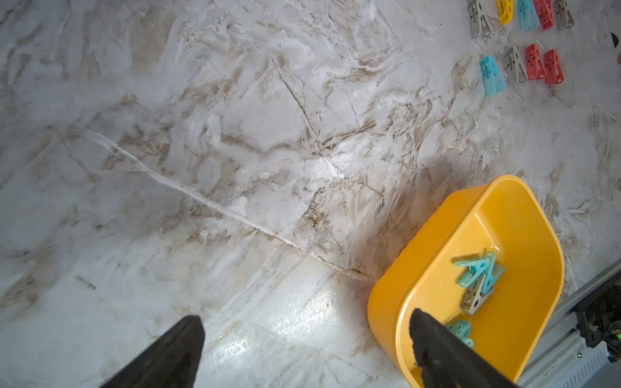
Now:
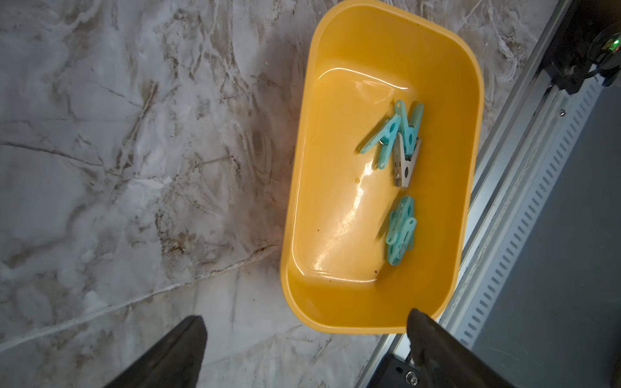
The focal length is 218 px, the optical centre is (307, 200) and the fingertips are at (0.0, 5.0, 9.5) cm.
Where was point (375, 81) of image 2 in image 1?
[482, 227]
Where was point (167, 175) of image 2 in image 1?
[343, 173]
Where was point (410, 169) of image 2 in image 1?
[479, 303]
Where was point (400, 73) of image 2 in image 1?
[501, 237]
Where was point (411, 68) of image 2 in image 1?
[512, 240]
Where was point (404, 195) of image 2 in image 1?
[464, 319]
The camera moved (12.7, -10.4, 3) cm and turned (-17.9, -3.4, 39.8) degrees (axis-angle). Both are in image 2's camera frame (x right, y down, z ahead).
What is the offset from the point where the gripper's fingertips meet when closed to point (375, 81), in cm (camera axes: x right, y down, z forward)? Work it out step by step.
Match in image 1: (482, 227)
Lens distortion: small
Without the rotation = (482, 227) rotated by (17.9, 3.4, -39.8) degrees = (471, 19)
Parallax in x = 471 - 375 = 96 px
Pixels from centre = 471 - 307 = 164 px
Depth = (focal length * move right - pixels from centre * move ahead) / parallax = (218 * 12.7 - 164 * 3) / 96 = (2768.6 - 492) / 96 = 2276.6 / 96 = 23.7 cm
Right of the camera: about 7.4 cm
Down from the camera: about -12.1 cm
From the fingertips = (right, down, depth) - fingertips = (7.4, -12.1, 23.7) - (0.0, 5.0, 9.5) = (7.4, -17.1, 14.2) cm
Would closing now pinch that exact spot? no
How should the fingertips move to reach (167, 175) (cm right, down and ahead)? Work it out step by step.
Match in image 1: (343, 173)
Lens distortion: small
Without the rotation = (343, 173) rotated by (17.9, 3.4, -39.8) degrees = (307, 79)
Parallax in x = 307 - 167 = 140 px
Pixels from centre = 307 - 307 = 0 px
Depth = (focal length * move right - pixels from centre * move ahead) / parallax = (218 * 12.7 - 0 * 3) / 140 = (2768.6 - 0) / 140 = 2768.6 / 140 = 19.8 cm
Right of the camera = (x - centre x) * depth / focal length = (167 - 307) * 19.8 / 218 = -12.7 cm
Down from the camera = (y - centre y) * depth / focal length = (175 - 200) * 19.8 / 218 = -2.3 cm
From the fingertips = (right, down, depth) - fingertips = (-12.7, -2.3, 19.8) - (0.0, 5.0, 9.5) = (-12.7, -7.3, 10.3) cm
Would closing now pinch that exact spot? no
